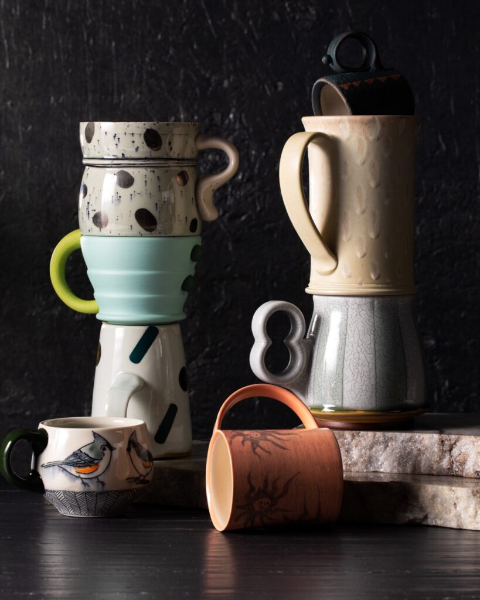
Input: What distance separates the terracotta mug @ (273, 470) from the camera? Use m. No need to be exact.
Output: 1.2 m.
Input: what is distance of the spot at (370, 372) to the camera
Use m. No need to be exact.
Output: 1.3 m.
Input: distance camera the cream textured mug @ (355, 202)
Use m. No need to be exact.
Output: 1.3 m.
